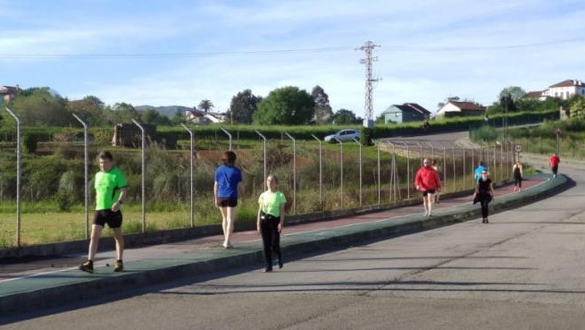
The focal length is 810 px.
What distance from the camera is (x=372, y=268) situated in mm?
12627

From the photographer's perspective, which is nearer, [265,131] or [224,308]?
[224,308]

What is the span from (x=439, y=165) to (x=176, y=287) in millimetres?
30047

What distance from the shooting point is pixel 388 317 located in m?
8.64

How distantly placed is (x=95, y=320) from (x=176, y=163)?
1732 centimetres

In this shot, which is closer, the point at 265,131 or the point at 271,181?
the point at 271,181

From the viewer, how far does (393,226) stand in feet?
65.2

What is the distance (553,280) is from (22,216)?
741 inches

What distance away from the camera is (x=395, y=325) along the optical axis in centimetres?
818

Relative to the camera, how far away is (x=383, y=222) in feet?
69.3

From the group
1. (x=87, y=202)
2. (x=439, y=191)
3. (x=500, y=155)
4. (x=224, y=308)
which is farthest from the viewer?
(x=500, y=155)

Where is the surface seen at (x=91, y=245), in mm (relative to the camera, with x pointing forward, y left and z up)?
(11283, 2796, -1118)

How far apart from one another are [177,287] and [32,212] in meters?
18.2

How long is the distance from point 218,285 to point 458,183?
27.8m

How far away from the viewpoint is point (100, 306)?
969 cm

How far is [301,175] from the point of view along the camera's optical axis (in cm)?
2740

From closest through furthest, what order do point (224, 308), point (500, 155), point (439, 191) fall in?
1. point (224, 308)
2. point (439, 191)
3. point (500, 155)

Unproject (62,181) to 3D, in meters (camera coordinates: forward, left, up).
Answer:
(28.80, 8.16, -0.57)

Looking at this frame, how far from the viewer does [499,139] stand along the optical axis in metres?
71.6

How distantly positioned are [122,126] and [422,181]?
15.0 meters

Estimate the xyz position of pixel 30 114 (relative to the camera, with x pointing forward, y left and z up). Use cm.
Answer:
(4154, 1342, 261)

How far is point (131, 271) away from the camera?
1157cm
